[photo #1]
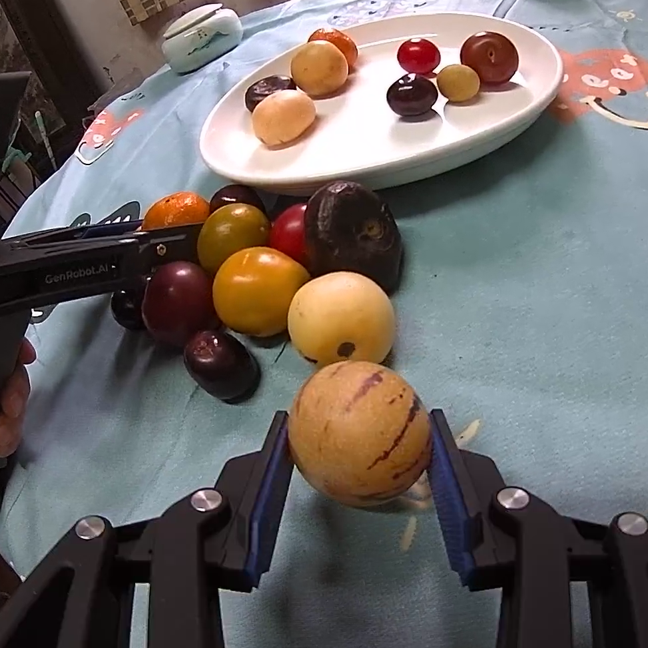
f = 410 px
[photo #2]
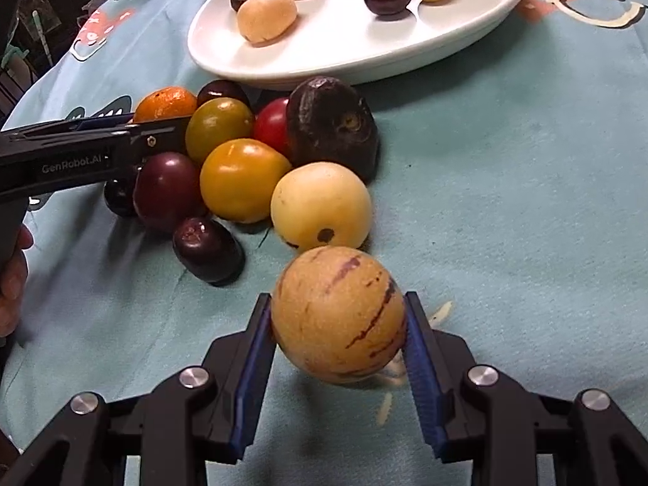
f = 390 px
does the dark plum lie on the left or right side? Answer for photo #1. Left.
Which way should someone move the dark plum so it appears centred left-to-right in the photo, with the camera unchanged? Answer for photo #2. Right.
